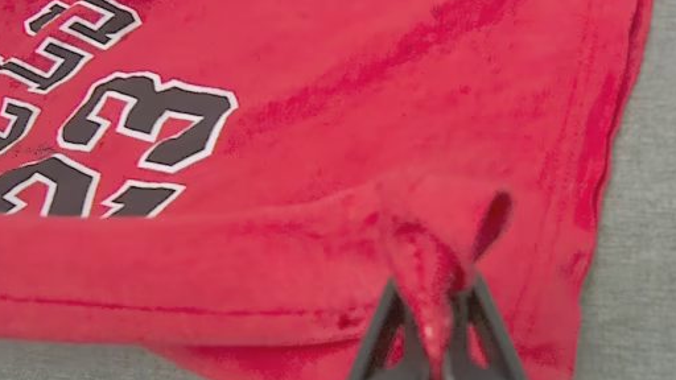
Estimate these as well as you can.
The depth of point column 283, row 45 exceeds that of point column 538, row 246 by 8.9 centimeters.
As the crow flies, point column 149, row 46 to point column 283, row 45 is 6.7 centimeters.
The direct distance between point column 180, row 162 and point column 288, row 148 works out to 4.3 centimeters.
Point column 178, row 27 and point column 531, row 244 sit about 19.7 centimeters from each other.
The estimated depth of point column 288, row 148 from the camera is 24.6 centimeters.
Checking point column 149, row 46 against point column 531, row 244, the one with less depth is point column 531, row 244.
